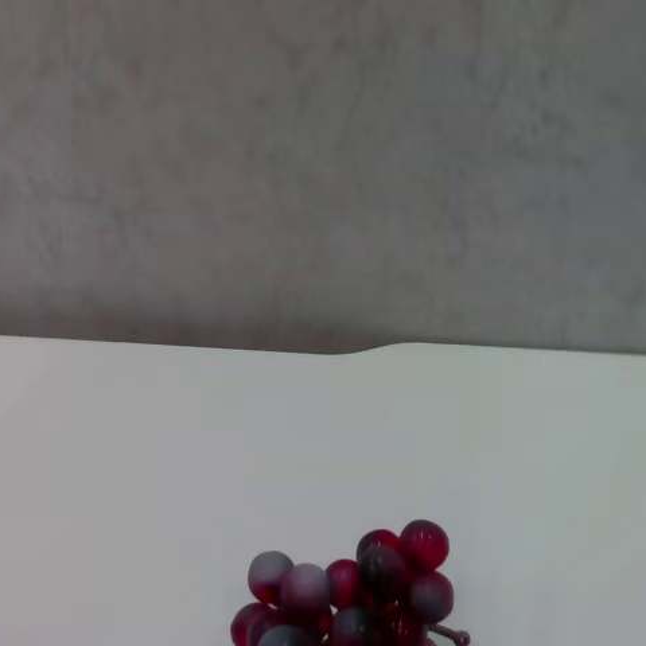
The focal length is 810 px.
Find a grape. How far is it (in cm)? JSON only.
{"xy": [424, 539], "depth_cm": 30.4}
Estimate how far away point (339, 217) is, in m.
0.51
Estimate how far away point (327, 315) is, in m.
0.55
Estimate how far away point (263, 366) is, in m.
0.54
